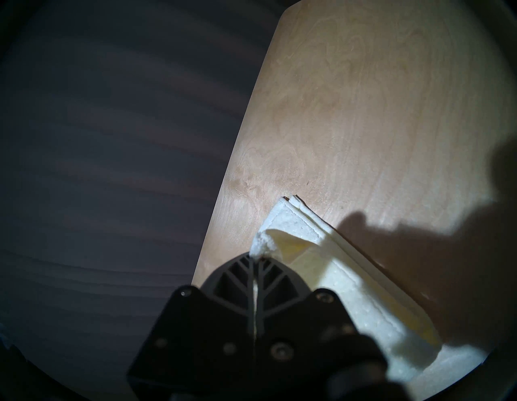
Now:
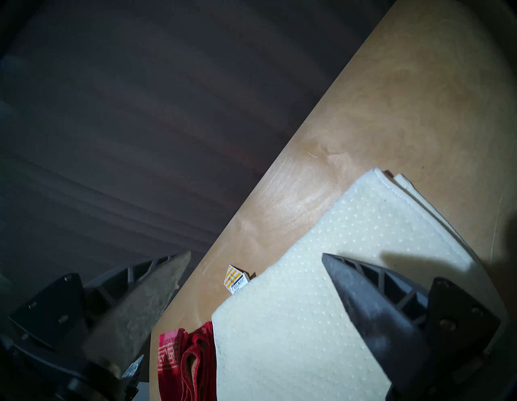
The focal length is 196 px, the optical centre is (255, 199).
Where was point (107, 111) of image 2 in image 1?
[66, 190]
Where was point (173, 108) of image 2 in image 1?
[125, 171]
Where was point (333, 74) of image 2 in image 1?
hidden
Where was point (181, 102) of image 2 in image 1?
[131, 164]
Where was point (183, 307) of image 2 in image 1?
hidden
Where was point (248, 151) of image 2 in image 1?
[208, 189]
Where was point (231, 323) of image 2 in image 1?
hidden
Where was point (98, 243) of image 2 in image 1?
[94, 317]
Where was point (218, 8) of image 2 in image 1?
[139, 70]
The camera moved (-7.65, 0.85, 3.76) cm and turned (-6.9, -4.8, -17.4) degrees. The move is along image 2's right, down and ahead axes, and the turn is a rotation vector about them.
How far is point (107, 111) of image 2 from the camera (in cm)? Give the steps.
In image 1: (66, 190)
Lens distortion: too large to triangulate
Depth ≈ 69.5 cm
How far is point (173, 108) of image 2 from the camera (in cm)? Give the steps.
In image 1: (125, 171)
Lens distortion: too large to triangulate
Depth ≈ 75.2 cm
